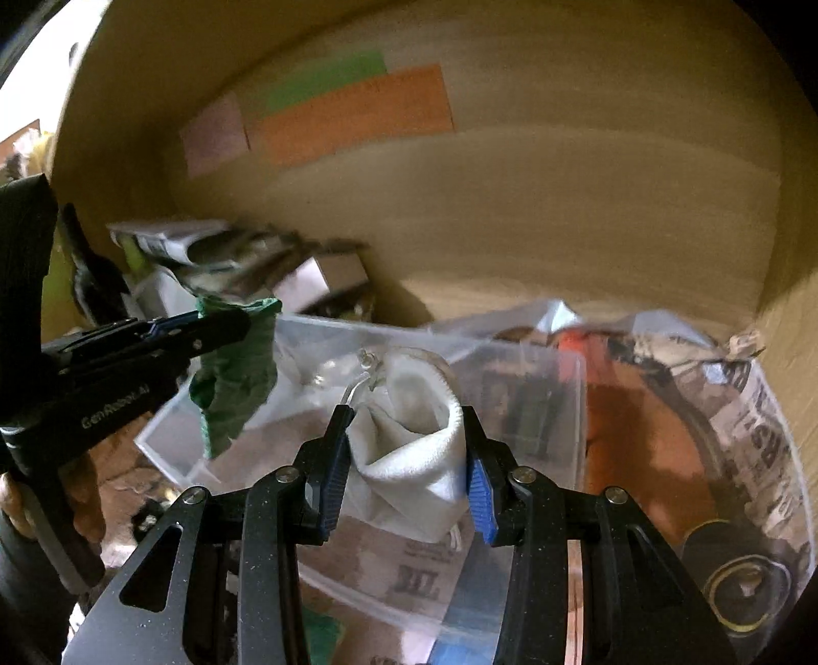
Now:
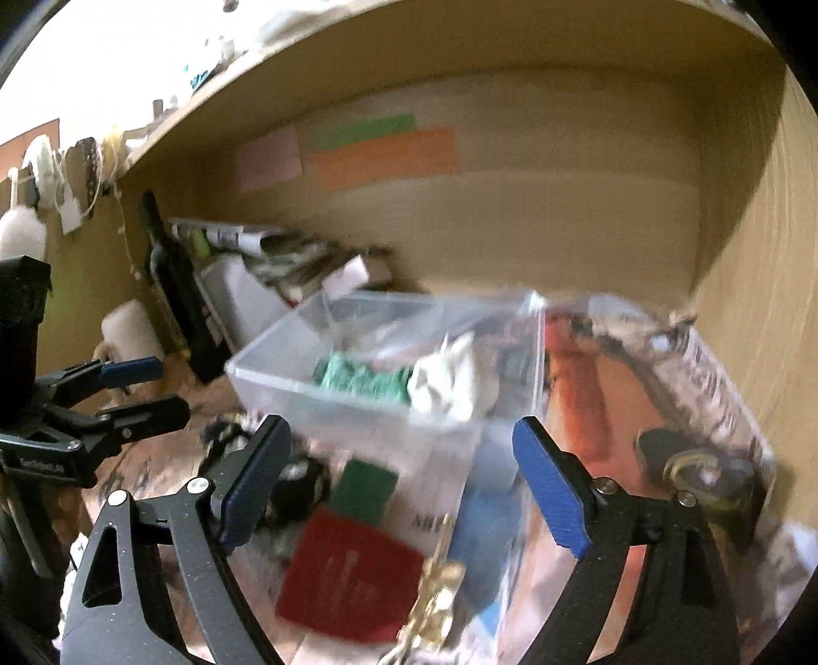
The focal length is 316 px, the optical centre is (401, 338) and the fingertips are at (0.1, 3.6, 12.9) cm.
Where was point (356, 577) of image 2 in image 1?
out of view
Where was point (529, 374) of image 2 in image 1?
[555, 435]
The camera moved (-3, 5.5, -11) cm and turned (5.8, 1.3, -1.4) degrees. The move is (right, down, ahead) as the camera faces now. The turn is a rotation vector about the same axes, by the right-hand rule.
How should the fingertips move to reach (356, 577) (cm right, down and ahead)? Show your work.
In image 1: out of view, so can't triangulate
Depth ≈ 12.6 cm
Right of the camera ≈ -2.3 cm
Down from the camera ≈ 12.2 cm
From the fingertips = (right, down, depth) - fingertips = (-2.3, 12.2, 12.6) - (0.1, 3.6, 12.9) = (-2.4, 8.6, -0.3) cm
Between the fingers? no
